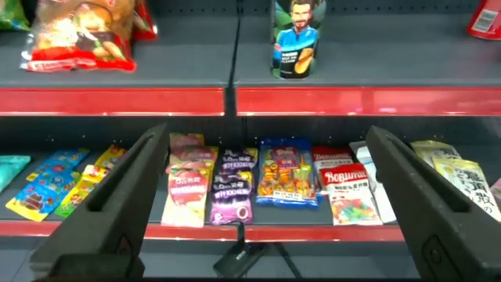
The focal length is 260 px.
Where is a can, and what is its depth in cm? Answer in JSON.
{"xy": [298, 15], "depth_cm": 30.8}
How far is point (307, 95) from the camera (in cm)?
36.4
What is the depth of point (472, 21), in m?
0.481
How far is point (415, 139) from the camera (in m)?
0.851
